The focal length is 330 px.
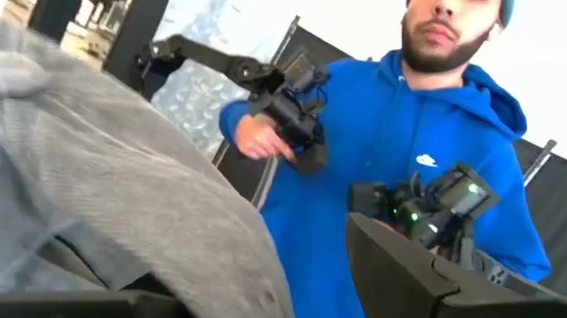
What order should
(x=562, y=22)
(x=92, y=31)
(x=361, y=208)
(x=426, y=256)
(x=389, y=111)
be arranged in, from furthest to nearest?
(x=92, y=31) → (x=562, y=22) → (x=389, y=111) → (x=361, y=208) → (x=426, y=256)

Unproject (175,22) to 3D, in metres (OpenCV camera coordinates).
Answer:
(-0.769, -0.969, 2.357)

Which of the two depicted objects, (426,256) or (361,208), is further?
(361,208)

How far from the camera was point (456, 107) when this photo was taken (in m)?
0.71

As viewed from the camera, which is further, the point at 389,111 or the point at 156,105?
the point at 156,105

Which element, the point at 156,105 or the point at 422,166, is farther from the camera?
the point at 156,105

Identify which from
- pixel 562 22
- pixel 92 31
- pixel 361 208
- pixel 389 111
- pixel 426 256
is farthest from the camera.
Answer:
pixel 92 31

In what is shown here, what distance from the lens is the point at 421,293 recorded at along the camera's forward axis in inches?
2.46

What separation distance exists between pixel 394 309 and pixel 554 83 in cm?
275.6

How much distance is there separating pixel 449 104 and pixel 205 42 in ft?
6.58

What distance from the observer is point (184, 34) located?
7.732 feet

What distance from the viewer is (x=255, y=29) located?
2371 mm

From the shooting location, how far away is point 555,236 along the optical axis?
198.9cm

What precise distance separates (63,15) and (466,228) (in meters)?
0.68

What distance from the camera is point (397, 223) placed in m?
0.57

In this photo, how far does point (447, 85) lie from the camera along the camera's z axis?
73.2cm

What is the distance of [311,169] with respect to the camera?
66.6 centimetres

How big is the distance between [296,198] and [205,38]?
1941mm

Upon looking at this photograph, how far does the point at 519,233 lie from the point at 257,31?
2.10 meters

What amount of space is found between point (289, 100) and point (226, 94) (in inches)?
71.76

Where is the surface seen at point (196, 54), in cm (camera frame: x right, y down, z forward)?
(-16.8, -20.1, 64.3)

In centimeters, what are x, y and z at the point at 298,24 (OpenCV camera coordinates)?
(9.7, -89.9, 224.9)

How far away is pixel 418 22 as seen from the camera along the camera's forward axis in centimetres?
69.9
